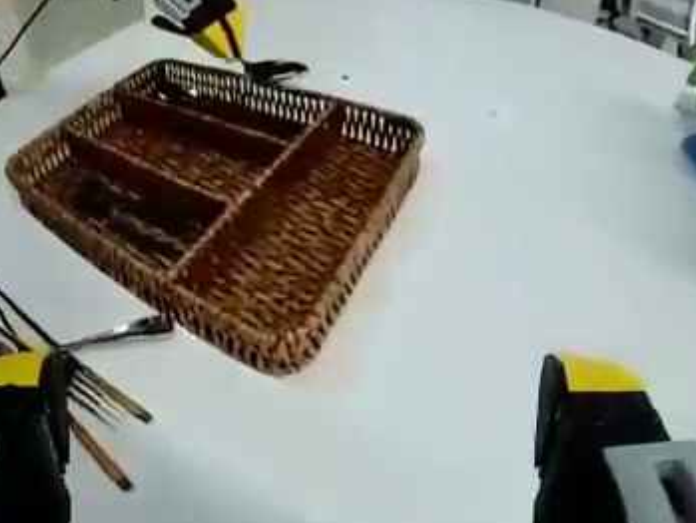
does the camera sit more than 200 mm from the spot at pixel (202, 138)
Yes
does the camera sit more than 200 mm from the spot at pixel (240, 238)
Yes
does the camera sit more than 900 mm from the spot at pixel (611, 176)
No
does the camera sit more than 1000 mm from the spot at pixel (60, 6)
Yes
